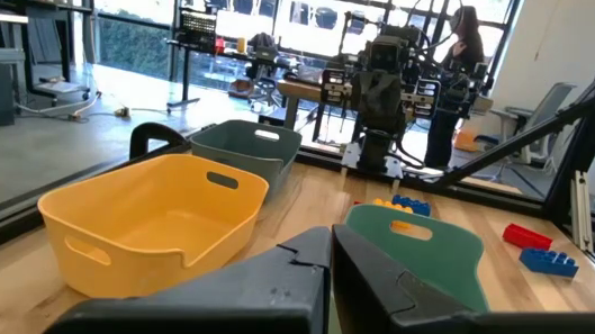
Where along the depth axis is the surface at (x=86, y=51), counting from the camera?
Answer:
408.9 centimetres
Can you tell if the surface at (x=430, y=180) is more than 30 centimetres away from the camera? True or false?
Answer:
True
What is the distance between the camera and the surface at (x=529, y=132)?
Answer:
67.0 centimetres
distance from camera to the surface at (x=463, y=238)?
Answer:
39.2 centimetres
